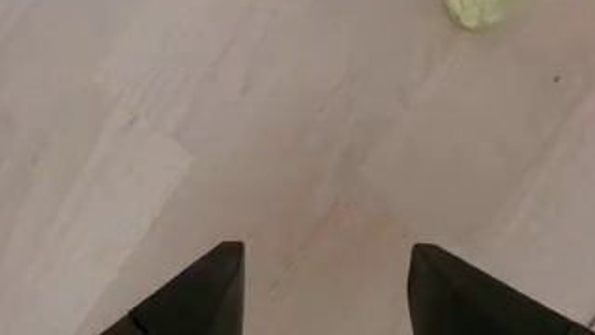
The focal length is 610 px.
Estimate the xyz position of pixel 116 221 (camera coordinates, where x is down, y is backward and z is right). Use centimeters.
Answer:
(1.9, -21.0, -6.4)

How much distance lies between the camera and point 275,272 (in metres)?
0.21

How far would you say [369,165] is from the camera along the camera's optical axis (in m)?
0.21

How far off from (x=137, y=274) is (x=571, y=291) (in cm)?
15.2

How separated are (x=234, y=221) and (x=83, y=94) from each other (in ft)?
0.23

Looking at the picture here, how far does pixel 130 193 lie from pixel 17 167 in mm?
41

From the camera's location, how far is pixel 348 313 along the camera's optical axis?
0.700 ft

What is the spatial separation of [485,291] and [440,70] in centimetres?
13.9

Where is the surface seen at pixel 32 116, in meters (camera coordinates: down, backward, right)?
(-0.018, -0.208, -0.093)

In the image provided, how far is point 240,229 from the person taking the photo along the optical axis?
211 mm

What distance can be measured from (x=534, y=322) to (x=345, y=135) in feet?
0.46

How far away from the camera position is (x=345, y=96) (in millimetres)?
210

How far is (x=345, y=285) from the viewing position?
0.699ft

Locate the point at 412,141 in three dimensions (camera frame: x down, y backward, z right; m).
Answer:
(-0.009, -0.212, 0.040)

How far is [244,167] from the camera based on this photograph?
0.691ft

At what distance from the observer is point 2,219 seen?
209 millimetres

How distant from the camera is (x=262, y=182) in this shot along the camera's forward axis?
0.21 metres

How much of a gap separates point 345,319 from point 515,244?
0.213 ft
